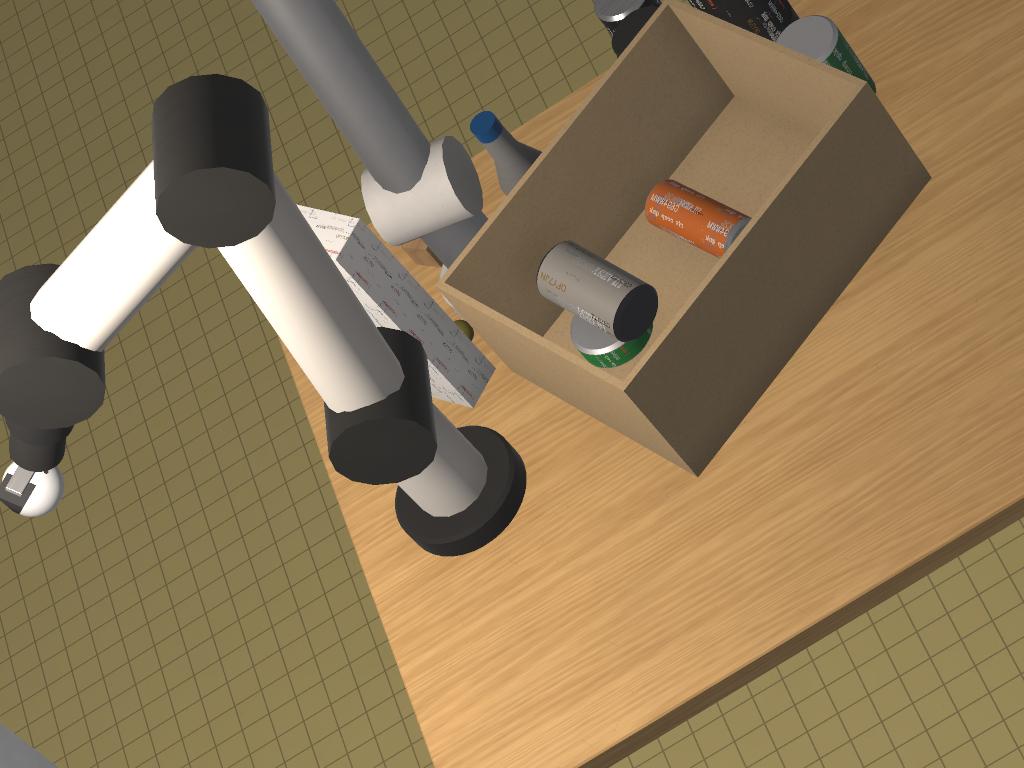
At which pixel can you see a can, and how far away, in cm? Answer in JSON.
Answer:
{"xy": [694, 217], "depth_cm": 350.8}

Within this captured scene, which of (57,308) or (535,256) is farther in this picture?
(535,256)

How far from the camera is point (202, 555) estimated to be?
489.0cm

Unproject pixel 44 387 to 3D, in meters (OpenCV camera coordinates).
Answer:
(-0.447, 0.003, 3.187)

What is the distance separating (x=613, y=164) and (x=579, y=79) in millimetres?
1494

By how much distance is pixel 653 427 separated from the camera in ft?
10.904

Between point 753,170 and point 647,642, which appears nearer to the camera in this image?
point 647,642

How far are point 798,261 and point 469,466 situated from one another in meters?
0.403

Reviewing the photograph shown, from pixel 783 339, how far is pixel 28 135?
250.3 cm

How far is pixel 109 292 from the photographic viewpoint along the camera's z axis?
10.285ft

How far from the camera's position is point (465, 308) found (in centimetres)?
346.4

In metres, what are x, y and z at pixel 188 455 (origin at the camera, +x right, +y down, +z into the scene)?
(-0.487, 0.108, 5.017)

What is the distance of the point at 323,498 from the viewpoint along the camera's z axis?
483.3cm

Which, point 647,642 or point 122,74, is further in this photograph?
point 122,74

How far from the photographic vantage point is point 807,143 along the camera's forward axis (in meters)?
3.558

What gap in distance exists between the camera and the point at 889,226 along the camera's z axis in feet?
11.278

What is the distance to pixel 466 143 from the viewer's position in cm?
508.7

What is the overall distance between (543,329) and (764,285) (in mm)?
332
